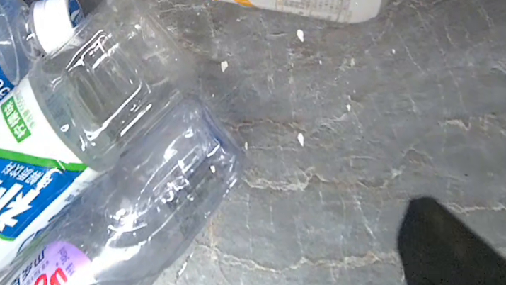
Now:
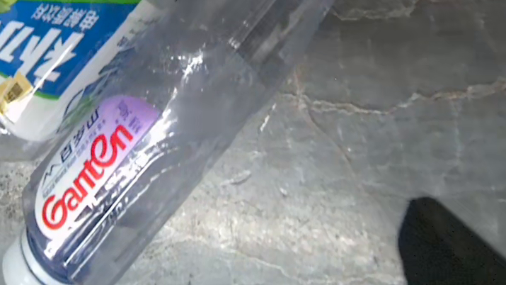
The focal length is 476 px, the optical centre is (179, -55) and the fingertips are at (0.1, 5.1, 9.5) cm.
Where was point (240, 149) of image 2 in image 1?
out of view
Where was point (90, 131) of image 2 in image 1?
[36, 269]
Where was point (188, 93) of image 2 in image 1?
[115, 248]
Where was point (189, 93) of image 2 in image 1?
[115, 248]
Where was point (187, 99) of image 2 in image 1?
[114, 252]
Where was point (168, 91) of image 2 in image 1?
[100, 243]
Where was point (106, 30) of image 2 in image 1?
[57, 190]
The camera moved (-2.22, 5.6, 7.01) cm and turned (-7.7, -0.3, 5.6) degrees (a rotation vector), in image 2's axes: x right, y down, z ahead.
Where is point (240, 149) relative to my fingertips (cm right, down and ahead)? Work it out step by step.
In image 1: out of view, so can't triangulate
Depth by eye: about 22.9 cm
Right of the camera: about 3.0 cm
Down from the camera: about 9.1 cm
From the fingertips = (right, down, depth) - fingertips = (3.0, 9.1, 22.9) - (0.1, 5.1, 9.5) = (2.9, 4.0, 13.4) cm
Between the fingers? no
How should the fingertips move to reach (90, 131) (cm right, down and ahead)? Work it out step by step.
In image 1: (36, 269)
Lens distortion: small, but non-square pixels can throw off triangulation
Depth by eye: about 19.0 cm
Right of the camera: about -3.5 cm
Down from the camera: about 6.9 cm
From the fingertips = (right, down, depth) - fingertips = (-3.5, 6.9, 19.0) - (0.1, 5.1, 9.5) = (-3.6, 1.8, 9.5) cm
Between the fingers? no
